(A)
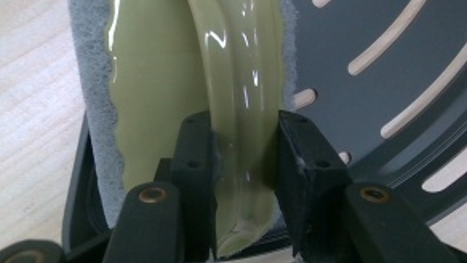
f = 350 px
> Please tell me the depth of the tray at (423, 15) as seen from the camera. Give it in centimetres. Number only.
18.7
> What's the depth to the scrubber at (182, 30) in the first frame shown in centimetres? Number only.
11.9
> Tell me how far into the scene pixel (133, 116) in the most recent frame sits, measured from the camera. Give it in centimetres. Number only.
12.8
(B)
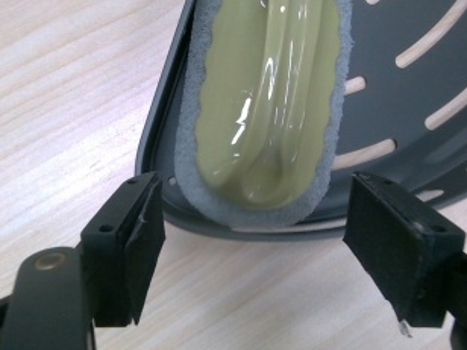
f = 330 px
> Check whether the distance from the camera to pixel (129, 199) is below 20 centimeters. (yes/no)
Yes
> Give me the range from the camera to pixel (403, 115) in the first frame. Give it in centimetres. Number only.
19.5
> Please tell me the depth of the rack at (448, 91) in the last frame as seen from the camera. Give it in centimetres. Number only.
19.7
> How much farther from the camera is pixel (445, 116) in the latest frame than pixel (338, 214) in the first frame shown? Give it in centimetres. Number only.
11.8
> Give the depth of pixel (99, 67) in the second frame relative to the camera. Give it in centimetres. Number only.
17.4
